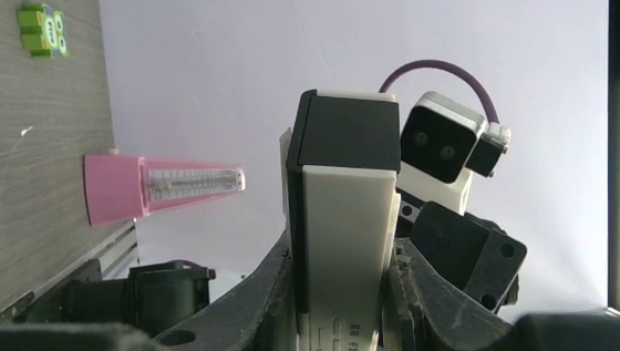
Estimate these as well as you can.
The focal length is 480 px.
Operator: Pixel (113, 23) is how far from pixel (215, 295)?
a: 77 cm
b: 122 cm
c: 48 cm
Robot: c
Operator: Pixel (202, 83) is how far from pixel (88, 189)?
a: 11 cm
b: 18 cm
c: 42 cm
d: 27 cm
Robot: d
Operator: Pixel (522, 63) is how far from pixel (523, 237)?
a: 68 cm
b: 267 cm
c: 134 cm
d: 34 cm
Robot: d
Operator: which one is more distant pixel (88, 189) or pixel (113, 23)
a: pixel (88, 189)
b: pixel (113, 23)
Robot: b
